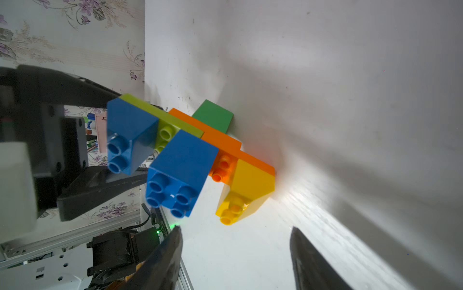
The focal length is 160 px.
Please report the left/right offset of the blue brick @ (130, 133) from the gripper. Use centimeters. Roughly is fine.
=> About 7cm left.
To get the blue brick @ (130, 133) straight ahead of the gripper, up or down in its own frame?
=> You'd move up.
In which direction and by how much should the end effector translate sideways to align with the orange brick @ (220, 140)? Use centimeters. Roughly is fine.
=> 1cm left, more or less.
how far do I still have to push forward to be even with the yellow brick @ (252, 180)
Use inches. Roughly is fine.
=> Something like 1in.
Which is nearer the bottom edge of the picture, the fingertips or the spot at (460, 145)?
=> The fingertips are closer to the bottom edge than the spot at (460, 145).
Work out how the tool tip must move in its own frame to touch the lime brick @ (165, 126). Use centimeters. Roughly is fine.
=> Go 5cm left, 5cm up and 5cm forward.
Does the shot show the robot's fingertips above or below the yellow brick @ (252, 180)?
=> The robot's fingertips appear below the yellow brick @ (252, 180) in the shot.
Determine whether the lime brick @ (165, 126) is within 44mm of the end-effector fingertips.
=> no
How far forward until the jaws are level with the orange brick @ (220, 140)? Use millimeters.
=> 50mm.
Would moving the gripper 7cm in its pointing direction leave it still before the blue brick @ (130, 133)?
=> no
